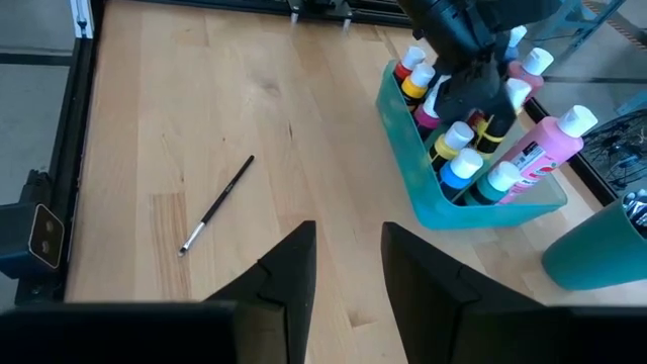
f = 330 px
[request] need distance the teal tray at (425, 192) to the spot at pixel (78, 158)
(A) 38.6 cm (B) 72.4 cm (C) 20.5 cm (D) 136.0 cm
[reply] (A) 38.6 cm
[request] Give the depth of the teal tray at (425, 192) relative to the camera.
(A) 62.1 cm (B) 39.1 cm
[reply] (B) 39.1 cm
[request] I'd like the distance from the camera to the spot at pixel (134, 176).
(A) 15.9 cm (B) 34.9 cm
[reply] (B) 34.9 cm
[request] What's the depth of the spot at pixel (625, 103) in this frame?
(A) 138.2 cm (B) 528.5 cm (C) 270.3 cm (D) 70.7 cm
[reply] (C) 270.3 cm
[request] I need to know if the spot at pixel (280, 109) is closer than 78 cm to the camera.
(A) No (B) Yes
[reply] (B) Yes
